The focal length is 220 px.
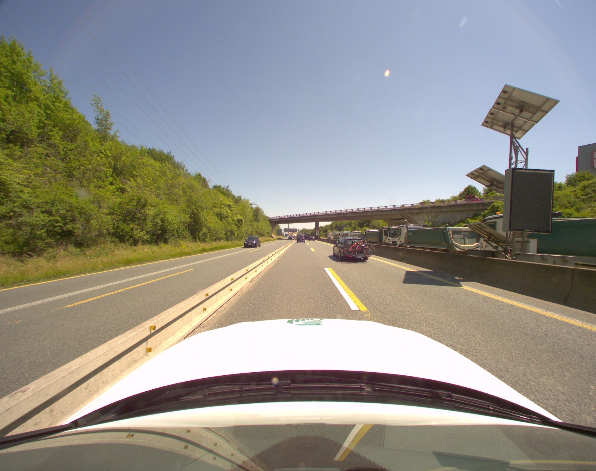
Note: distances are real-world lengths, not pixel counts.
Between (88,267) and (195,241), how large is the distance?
1756 centimetres

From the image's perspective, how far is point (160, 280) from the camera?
783 centimetres

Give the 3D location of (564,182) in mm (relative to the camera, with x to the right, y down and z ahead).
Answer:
(52922, -10202, 45010)

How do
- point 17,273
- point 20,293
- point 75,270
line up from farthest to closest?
point 75,270, point 17,273, point 20,293

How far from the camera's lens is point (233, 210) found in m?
46.9

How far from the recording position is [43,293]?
632 cm

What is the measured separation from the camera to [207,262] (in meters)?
13.5

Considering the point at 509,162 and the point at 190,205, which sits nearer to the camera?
the point at 509,162

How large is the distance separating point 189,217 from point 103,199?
11687mm

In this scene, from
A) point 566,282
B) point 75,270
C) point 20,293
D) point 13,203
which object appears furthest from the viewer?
point 13,203

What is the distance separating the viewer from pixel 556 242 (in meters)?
8.27

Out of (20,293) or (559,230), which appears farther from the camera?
(559,230)

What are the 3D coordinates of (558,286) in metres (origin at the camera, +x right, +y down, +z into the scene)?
(5.95, 1.20, 5.17)

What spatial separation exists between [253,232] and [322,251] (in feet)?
120

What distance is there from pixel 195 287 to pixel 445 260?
9625 mm

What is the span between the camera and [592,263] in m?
7.20

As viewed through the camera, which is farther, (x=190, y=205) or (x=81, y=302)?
(x=190, y=205)

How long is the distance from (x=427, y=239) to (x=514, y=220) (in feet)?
34.5

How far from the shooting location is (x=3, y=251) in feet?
32.1

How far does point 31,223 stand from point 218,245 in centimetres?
1894

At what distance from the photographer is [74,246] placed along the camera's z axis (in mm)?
13131

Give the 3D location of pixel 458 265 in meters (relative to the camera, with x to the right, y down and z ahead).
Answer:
(5.98, 1.20, 8.56)

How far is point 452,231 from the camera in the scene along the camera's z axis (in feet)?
48.9
